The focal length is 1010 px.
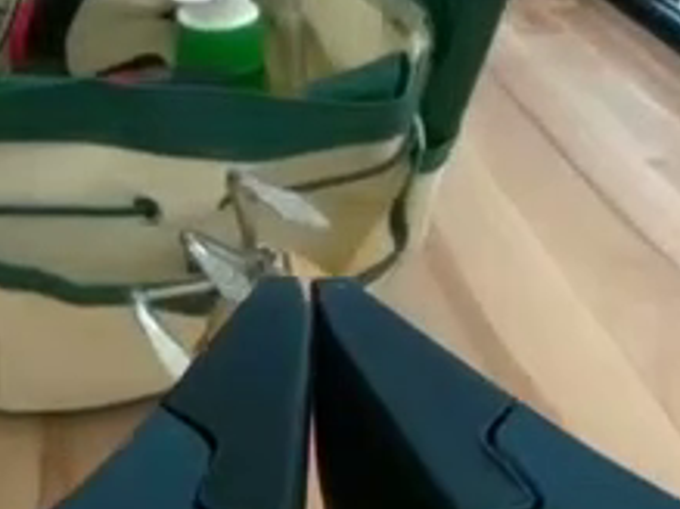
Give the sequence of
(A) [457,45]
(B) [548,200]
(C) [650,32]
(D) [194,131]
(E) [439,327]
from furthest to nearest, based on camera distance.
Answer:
(C) [650,32], (B) [548,200], (E) [439,327], (A) [457,45], (D) [194,131]

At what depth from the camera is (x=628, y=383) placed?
38.8 centimetres

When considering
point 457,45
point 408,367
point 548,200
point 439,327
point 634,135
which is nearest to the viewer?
point 408,367

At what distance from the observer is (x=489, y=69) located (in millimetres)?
639

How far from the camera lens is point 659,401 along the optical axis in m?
0.381

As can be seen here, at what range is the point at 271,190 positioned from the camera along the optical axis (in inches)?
10.64

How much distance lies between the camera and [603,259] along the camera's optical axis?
460 millimetres

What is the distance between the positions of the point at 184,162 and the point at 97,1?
4.33 inches

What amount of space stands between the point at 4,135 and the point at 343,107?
8.9 centimetres

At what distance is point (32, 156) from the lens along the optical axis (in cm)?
25.7

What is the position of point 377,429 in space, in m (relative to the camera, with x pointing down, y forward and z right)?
(0.013, 0.078, 0.003)

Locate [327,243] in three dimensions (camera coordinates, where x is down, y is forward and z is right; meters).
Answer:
(-0.004, 0.294, -0.004)

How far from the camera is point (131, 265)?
0.916 ft

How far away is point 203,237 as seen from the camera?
275 mm

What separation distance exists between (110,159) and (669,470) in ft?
0.698

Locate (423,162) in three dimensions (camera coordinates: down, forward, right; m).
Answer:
(-0.028, 0.310, 0.025)

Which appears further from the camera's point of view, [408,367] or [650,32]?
[650,32]

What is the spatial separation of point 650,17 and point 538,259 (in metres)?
0.338

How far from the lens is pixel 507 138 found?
0.558m

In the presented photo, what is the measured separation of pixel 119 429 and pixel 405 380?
27.9cm

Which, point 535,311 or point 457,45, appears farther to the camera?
point 535,311
